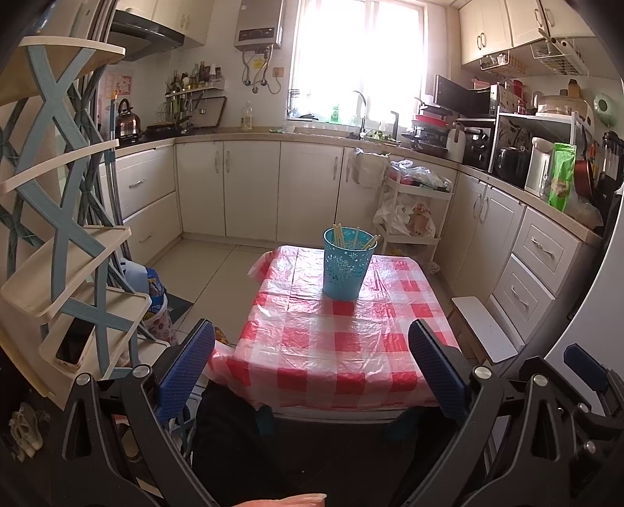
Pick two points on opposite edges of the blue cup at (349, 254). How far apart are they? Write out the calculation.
Actual span ≈ 19.6 cm
Edges: (349, 301), (350, 228)
Span in the image = √((350 - 349)² + (301 - 228)²) = 73 px
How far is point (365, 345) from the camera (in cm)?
48.9
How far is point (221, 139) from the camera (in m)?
1.324
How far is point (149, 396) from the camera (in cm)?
5.9
